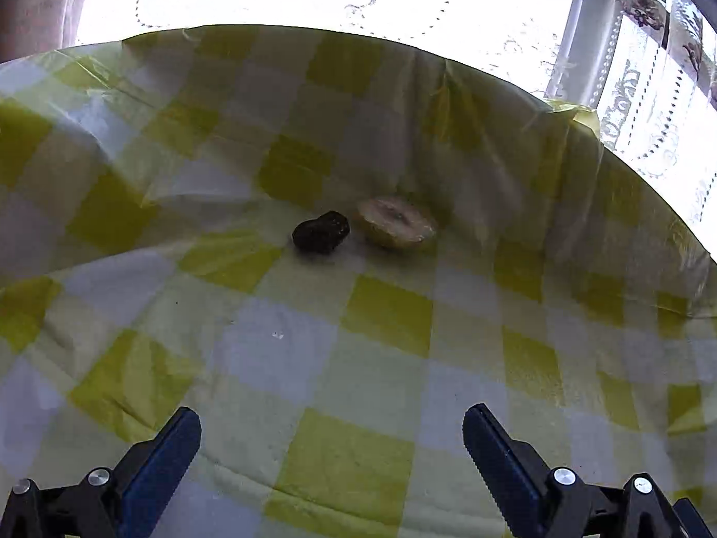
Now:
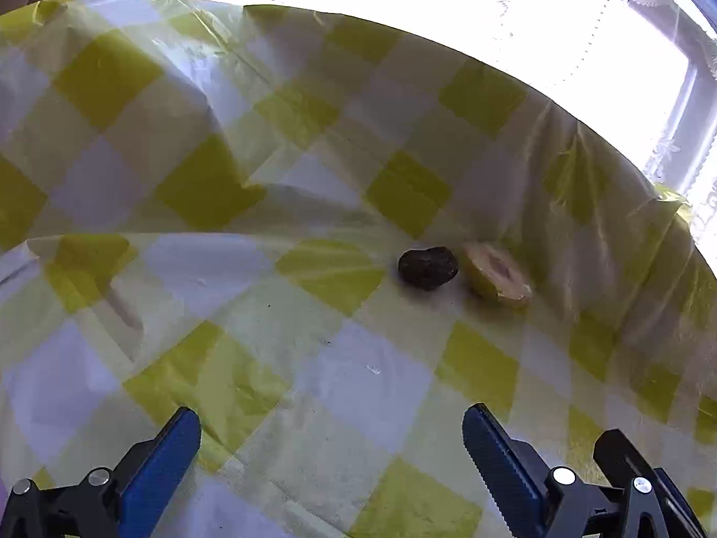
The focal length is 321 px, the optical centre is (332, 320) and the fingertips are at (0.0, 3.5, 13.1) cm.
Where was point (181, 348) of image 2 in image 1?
[108, 356]
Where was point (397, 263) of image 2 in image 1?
[291, 236]
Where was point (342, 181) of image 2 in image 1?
[230, 176]
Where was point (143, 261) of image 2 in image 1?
[69, 292]
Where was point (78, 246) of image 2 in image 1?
[15, 295]
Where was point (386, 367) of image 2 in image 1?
[290, 331]
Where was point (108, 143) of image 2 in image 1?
[21, 199]
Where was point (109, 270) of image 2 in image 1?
[42, 307]
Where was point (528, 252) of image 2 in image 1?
[425, 195]
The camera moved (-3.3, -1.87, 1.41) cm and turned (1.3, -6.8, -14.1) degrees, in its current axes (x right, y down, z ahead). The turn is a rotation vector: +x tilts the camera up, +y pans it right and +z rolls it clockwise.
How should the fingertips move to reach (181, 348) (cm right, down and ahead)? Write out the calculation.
In image 1: (108, 356)
Lens distortion: too large to triangulate
Estimated depth ≈ 14.0 cm
Right of the camera ≈ -7.2 cm
Down from the camera ≈ 1.3 cm
Offset = (right, down, depth) - fingertips = (-7.2, 1.3, 14.0) - (0.0, 3.5, 13.1) = (-7.2, -2.2, 0.9) cm
Between the fingers? no
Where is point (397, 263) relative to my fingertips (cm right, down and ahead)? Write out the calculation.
In image 1: (291, 236)
Lens distortion: small
Without the rotation = (291, 236) rotated by (-1.3, 6.8, 14.1) degrees = (350, 241)
Disparity in x = 350 - 397 = -47 px
Pixels from centre = 350 - 332 = 18 px
Depth = (focal length * move right - pixels from centre * move ahead) / disparity = (321 * (-3.3) - 18 * 1.41) / (-47) = (-1059.3 - 25.38) / (-47) = -1084.68 / (-47) = 23.1 cm
Right of the camera ≈ 4.8 cm
Down from the camera ≈ -4.3 cm
Offset = (right, down, depth) - fingertips = (4.8, -4.3, 23.1) - (0.0, 3.5, 13.1) = (4.8, -7.8, 10.0) cm
Between the fingers? no
